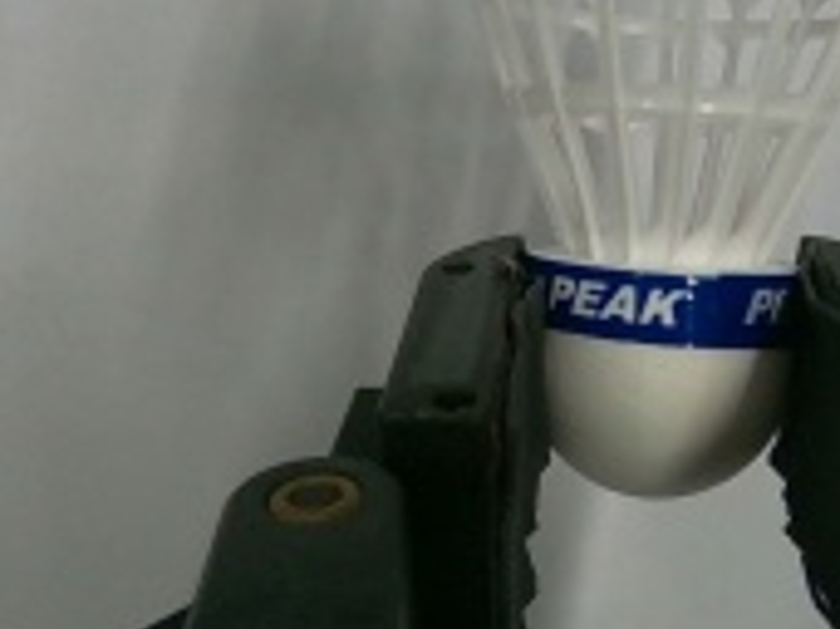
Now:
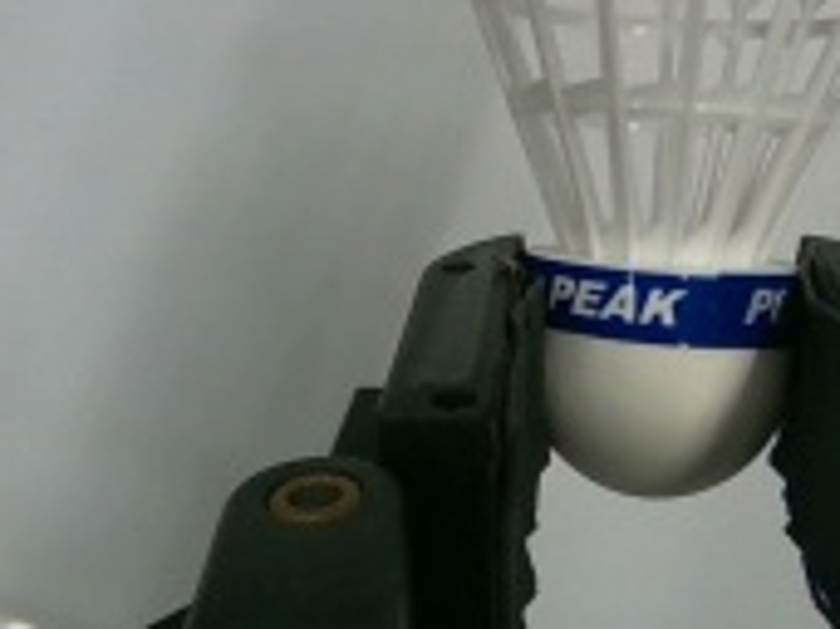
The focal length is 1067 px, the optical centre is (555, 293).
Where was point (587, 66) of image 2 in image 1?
moved
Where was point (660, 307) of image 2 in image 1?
moved
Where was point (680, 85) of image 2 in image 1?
moved
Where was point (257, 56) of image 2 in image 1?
out of view
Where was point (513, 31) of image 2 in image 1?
moved
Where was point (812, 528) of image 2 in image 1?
on the gripper
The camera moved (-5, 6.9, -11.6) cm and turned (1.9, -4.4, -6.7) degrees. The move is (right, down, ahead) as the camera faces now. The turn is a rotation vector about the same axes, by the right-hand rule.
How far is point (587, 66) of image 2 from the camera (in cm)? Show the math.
Match in image 1: it moved, so can't triangulate
Depth ~ 8.8 cm
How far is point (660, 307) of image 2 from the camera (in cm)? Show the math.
Match in image 1: it moved, so can't triangulate
Depth ~ 9.3 cm
